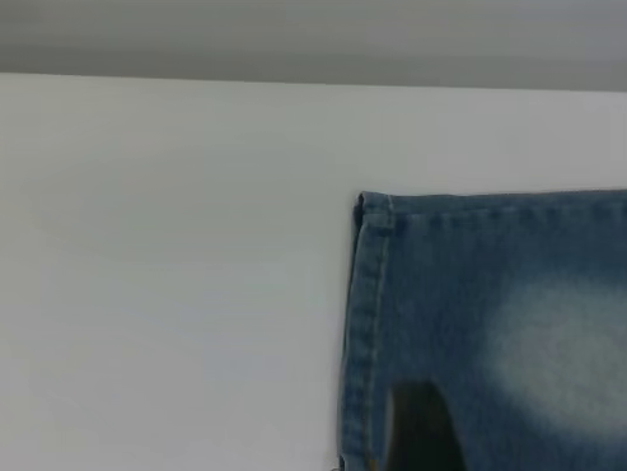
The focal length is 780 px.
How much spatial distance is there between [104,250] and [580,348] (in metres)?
0.283

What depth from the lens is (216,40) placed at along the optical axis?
0.559 meters

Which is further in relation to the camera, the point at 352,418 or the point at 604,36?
the point at 604,36

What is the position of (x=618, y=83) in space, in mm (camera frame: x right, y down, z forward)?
(234, -116, 615)

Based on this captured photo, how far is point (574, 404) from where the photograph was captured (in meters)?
0.439

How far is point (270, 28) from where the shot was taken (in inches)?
21.71

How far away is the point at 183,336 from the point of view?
0.440 meters

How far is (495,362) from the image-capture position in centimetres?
44.8

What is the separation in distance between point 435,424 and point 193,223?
14.75 inches

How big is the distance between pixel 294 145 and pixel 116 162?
11.3 cm

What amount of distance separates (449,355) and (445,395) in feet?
0.077

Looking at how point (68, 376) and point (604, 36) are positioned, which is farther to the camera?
point (604, 36)

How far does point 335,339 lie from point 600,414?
0.152 meters

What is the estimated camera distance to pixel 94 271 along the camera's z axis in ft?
1.480

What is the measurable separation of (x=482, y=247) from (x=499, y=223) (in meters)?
0.021

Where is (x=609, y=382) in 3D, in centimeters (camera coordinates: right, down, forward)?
(16.8, 8.4, 44.7)

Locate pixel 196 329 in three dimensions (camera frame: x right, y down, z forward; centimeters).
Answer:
(-6.7, 5.4, 44.3)

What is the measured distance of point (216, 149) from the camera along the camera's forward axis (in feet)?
1.634

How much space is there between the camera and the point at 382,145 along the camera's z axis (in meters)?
0.514

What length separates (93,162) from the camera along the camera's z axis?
48.3cm
